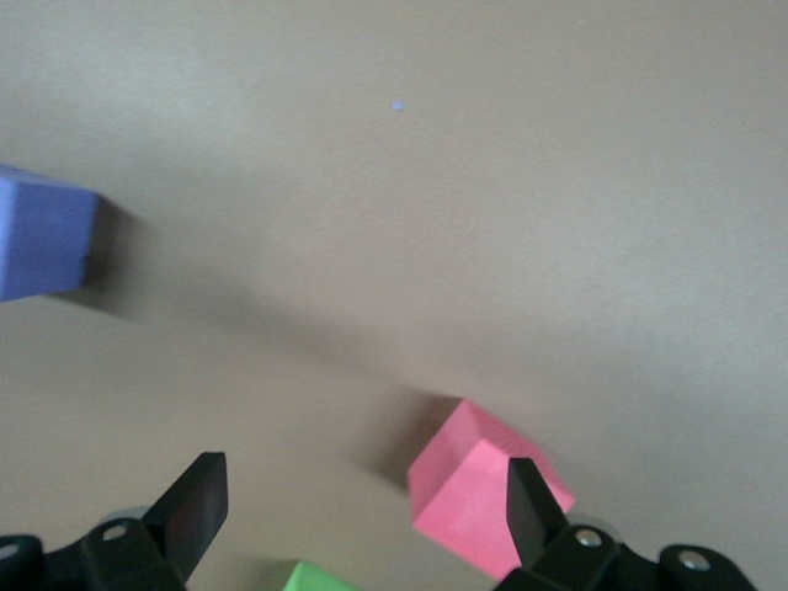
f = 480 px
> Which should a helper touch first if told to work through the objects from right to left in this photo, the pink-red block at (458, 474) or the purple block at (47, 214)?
the pink-red block
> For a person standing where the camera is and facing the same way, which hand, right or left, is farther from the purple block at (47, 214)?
right
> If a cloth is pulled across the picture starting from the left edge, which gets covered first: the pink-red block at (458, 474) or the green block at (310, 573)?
the green block
